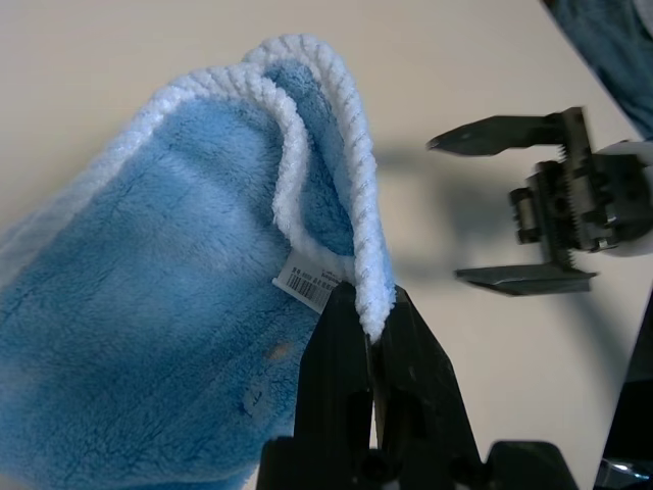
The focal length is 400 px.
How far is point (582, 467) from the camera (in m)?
0.281
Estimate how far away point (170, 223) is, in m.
0.136
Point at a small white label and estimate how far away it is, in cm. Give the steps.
Pixel: (307, 283)
Edge pixels: (296, 298), (317, 265)
Size in pixels = sqrt((317 - 296)^2 + (298 - 265)^2) = 39 px
True size ≈ 1.2 cm
Depth = focal length * true size / size in pixels = 400 * 1.2 / 39 = 12.3 cm
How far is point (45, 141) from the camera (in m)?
0.178
